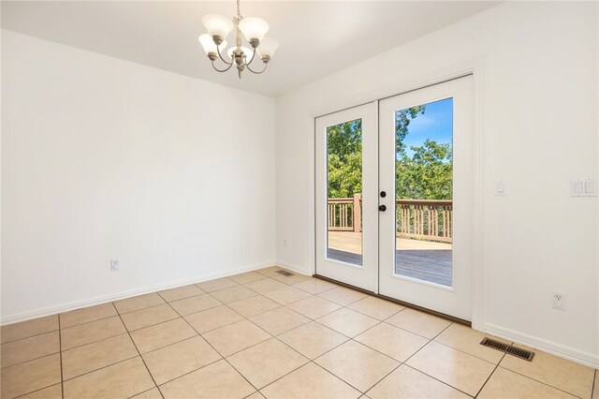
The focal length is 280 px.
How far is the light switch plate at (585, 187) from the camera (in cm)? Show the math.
Endpoints: (570, 187), (597, 187)
True span ≈ 18.1 cm
Apparent span = 597 - 570 = 27 px
Distance from the camera = focal length × true span / apparent span = 280 × 18.1 / 27 = 187.7 cm
